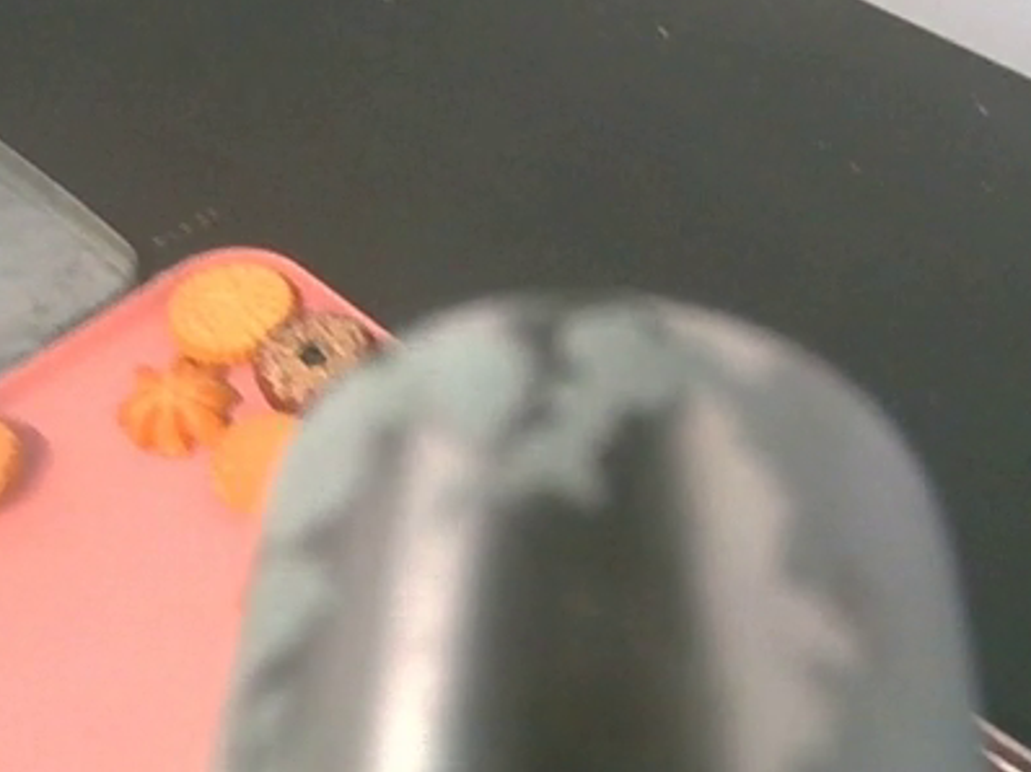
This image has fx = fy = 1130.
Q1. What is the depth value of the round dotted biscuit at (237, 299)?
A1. I'd say 440 mm.

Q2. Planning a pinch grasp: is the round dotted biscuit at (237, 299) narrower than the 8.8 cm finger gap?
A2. Yes.

